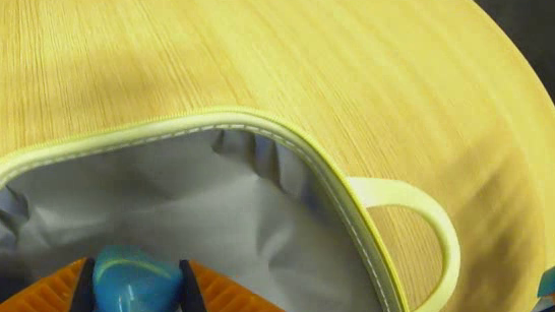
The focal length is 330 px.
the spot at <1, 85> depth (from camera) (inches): 8.7
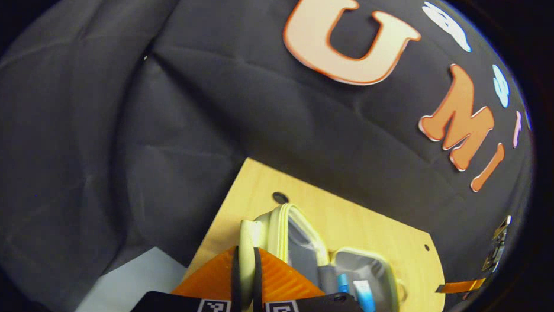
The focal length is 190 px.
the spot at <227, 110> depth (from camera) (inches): 21.4
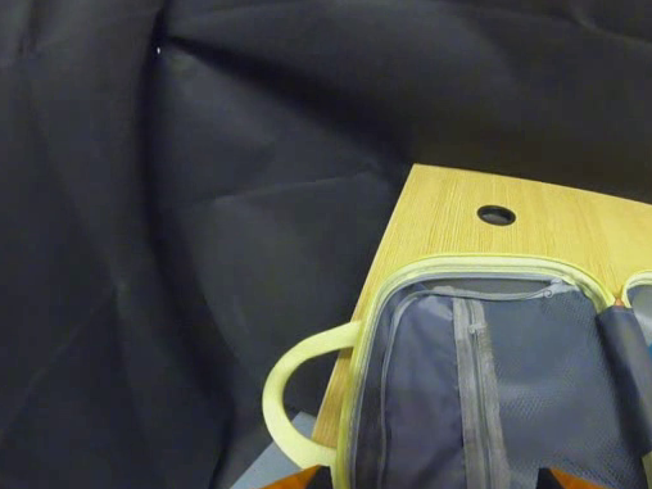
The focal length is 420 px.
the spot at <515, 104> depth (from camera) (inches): 21.7
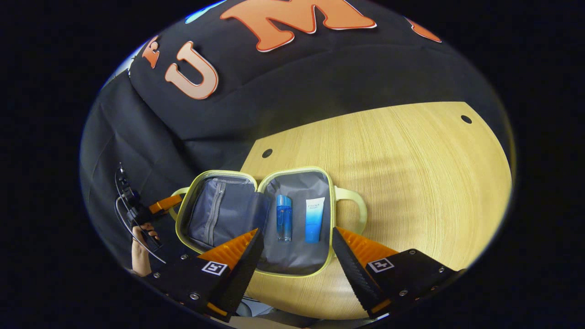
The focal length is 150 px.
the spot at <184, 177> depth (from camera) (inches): 27.8
